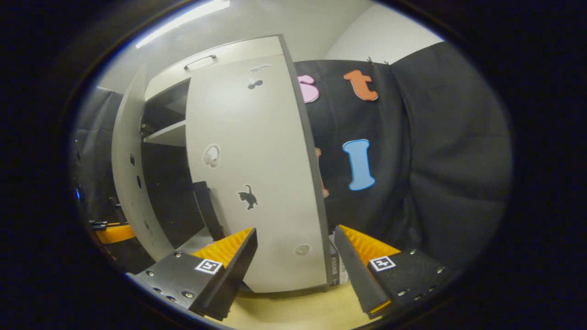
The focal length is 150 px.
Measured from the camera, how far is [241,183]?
10.83 inches

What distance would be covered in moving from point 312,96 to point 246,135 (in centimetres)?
66.9

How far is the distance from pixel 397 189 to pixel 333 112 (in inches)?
26.36

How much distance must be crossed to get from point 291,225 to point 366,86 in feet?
3.241

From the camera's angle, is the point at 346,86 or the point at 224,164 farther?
the point at 346,86

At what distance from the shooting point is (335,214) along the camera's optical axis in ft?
2.581

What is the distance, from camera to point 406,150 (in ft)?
2.410

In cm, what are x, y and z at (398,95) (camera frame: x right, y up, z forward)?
(72.2, 58.2, 71.5)

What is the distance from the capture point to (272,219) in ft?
0.960

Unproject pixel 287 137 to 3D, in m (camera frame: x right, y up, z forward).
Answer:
(-0.014, 0.072, 0.292)

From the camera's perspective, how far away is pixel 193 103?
24.8cm

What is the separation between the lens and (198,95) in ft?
0.818

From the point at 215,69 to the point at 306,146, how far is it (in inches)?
13.12

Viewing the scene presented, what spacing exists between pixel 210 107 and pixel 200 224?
601mm

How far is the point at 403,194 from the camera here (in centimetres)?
77.2

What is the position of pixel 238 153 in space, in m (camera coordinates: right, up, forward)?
(-0.110, 0.034, 0.272)

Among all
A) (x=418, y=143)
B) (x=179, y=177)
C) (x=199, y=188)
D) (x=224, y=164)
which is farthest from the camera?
(x=418, y=143)

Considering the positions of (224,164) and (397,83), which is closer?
(224,164)

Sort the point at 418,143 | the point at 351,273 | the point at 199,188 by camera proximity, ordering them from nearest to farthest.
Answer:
1. the point at 351,273
2. the point at 199,188
3. the point at 418,143

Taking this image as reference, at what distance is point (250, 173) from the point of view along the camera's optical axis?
0.913 ft

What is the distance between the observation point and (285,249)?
0.303m

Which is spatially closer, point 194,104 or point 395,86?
point 194,104

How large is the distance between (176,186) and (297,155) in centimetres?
52.8
